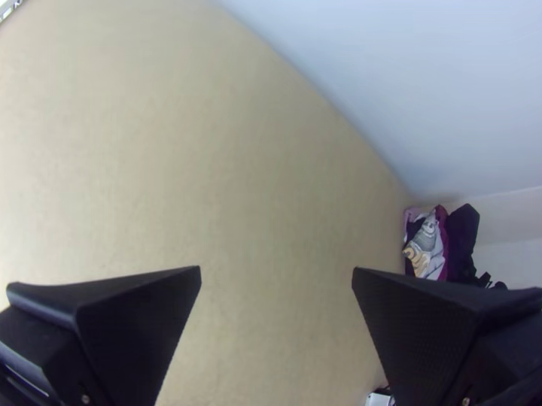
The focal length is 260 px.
Of the spot at pixel x=86, y=146 and the spot at pixel x=252, y=206, the camera is farther from the spot at pixel x=252, y=206.
The estimated distance from the spot at pixel x=260, y=208 to the spot at pixel x=215, y=72 is 8.2 inches.
Measured from the camera, the spot at pixel x=215, y=72 is 13.2 inches away.
Along the camera's viewing axis, the spot at pixel x=263, y=103 is 15.5 inches out.
Out of the spot at pixel x=260, y=208 and the spot at pixel x=166, y=264, closest to the camera is the spot at pixel x=166, y=264.
The image puts the spot at pixel x=267, y=347 at a depth of 12.6 inches.
